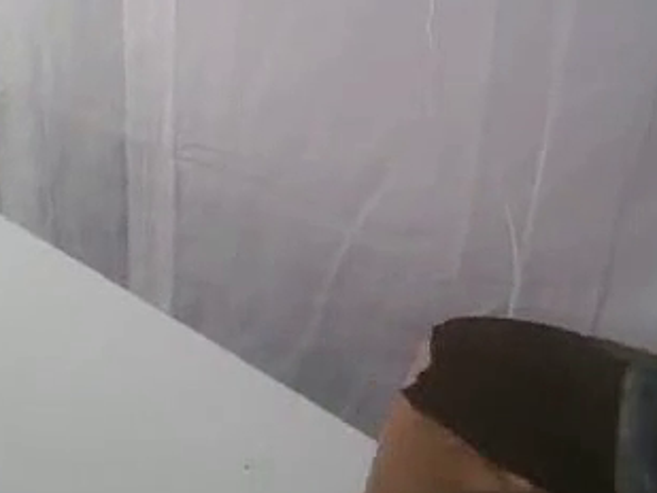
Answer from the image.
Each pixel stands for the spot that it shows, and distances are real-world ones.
Q: How far are the spot at pixel (619, 307) and the spot at pixel (186, 151) from each other? Tell me briefly.
A: Somewhere around 35.5 centimeters.
Q: Is the spot at pixel (619, 307) nearer to the camera than the spot at pixel (186, 151), or the other way round? Tell me briefly.
A: It's the spot at pixel (619, 307).
Q: For this image, determine the depth of the spot at pixel (494, 239). Tell me briefly.
A: 68.5 centimeters, roughly.
Q: distance from camera to the spot at pixel (466, 232)? Tell me briefly.
A: 69.6 centimeters from the camera.
Q: Does the camera see the spot at pixel (152, 179) at a greater distance than the spot at pixel (230, 3)? True or false?
A: true
Q: How far does the camera sit from the spot at pixel (322, 137)? Tell me briefly.
A: It's 73.8 centimeters away.
Q: I want to know how far the spot at pixel (230, 3) is from the spot at pixel (466, 232). Tell me briefly.
A: Somewhere around 23.4 centimeters.
